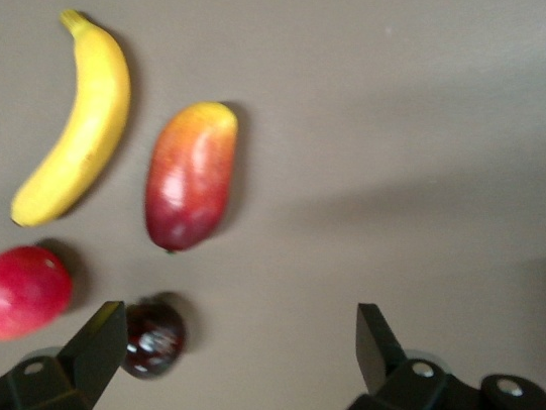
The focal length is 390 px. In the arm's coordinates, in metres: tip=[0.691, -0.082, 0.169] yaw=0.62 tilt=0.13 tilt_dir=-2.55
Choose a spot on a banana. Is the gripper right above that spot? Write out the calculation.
Banana: pixel (84, 148)
Spot straight below the gripper: (280, 231)
Error right in the image ≈ -0.152 m
Error up in the image ≈ 0.075 m
Image right, in the arm's axes = (cos(yaw), sin(yaw)) = (cos(0.62), sin(0.62)) = (0.814, 0.581)
Image up, in the arm's axes = (-sin(yaw), cos(yaw)) = (-0.581, 0.814)
Move = error right × image right + error up × image up = -0.152 × (0.814, 0.581) + 0.075 × (-0.581, 0.814) = (-0.167, -0.027) m
New position = tip + move = (0.691, -0.082) + (-0.167, -0.027) = (0.524, -0.109) m
Length of the move = √((-0.167)² + (-0.027)²) = 0.169 m
Lined up (within 0.02 m)? 0.169 ≥ 0.02, so no
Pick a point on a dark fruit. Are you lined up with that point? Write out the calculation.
Dark fruit: pixel (155, 327)
Spot straight below the gripper: (280, 231)
Error right in the image ≈ -0.098 m
Error up in the image ≈ -0.070 m
Image right, in the arm's axes = (cos(yaw), sin(yaw)) = (cos(0.62), sin(0.62)) = (0.814, 0.581)
Image up, in the arm's axes = (-sin(yaw), cos(yaw)) = (-0.581, 0.814)
Move = error right × image right + error up × image up = -0.098 × (0.814, 0.581) + (-0.070) × (-0.581, 0.814) = (-0.039, -0.114) m
New position = tip + move = (0.691, -0.082) + (-0.039, -0.114) = (0.652, -0.196) m
Length of the move = √((-0.039)² + (-0.114)²) = 0.120 m
Lined up (within 0.02 m)? 0.120 ≥ 0.02, so no
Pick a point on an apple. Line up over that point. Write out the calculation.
Apple: pixel (16, 293)
Spot straight below the gripper: (280, 231)
Error right in the image ≈ -0.205 m
Error up in the image ≈ -0.038 m
Image right, in the arm's axes = (cos(yaw), sin(yaw)) = (cos(0.62), sin(0.62)) = (0.814, 0.581)
Image up, in the arm's axes = (-sin(yaw), cos(yaw)) = (-0.581, 0.814)
Move = error right × image right + error up × image up = -0.205 × (0.814, 0.581) + (-0.038) × (-0.581, 0.814) = (-0.145, -0.150) m
New position = tip + move = (0.691, -0.082) + (-0.145, -0.150) = (0.546, -0.232) m
Length of the move = √((-0.145)² + (-0.150)²) = 0.209 m
Lined up before the move (within 0.02 m)? 0.209 ≥ 0.02, so no
